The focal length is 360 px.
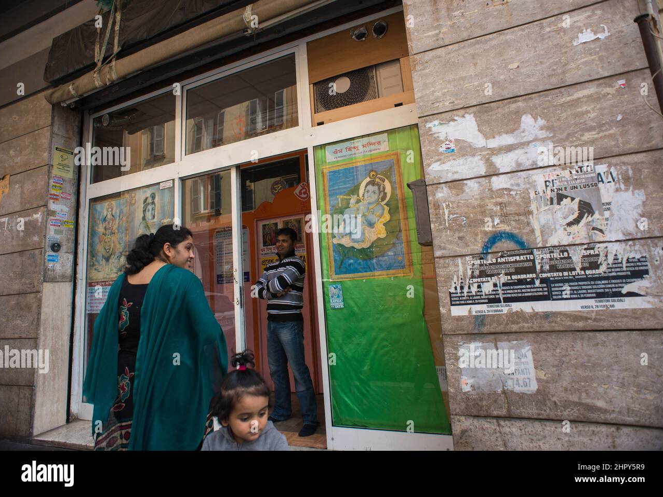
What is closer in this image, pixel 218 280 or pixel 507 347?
pixel 507 347

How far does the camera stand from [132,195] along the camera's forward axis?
4.27 metres

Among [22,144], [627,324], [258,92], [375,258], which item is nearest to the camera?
[627,324]

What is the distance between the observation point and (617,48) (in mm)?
2100

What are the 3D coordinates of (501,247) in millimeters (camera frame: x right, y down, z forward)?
(1057, -7, 2214)

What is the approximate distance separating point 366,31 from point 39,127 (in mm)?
4222

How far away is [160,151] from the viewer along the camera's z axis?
13.8ft

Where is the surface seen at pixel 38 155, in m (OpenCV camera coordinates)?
(-3.62, -1.15, 4.42)

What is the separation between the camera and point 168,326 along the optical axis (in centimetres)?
230

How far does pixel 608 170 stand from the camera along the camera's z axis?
6.76ft

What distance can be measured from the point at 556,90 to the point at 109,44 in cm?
465

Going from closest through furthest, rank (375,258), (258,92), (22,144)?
(375,258)
(258,92)
(22,144)

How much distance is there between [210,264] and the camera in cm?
417

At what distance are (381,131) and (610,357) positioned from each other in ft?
7.31

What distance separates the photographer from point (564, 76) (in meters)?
2.19

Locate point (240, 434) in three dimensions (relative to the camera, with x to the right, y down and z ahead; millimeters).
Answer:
(-432, 887, 1705)

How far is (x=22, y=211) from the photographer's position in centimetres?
435

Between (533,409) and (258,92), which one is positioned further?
(258,92)

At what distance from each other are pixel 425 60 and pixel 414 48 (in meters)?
0.13

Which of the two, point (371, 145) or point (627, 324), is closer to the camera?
point (627, 324)

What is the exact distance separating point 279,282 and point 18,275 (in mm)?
3263

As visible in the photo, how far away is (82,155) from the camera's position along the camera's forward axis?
4690 millimetres
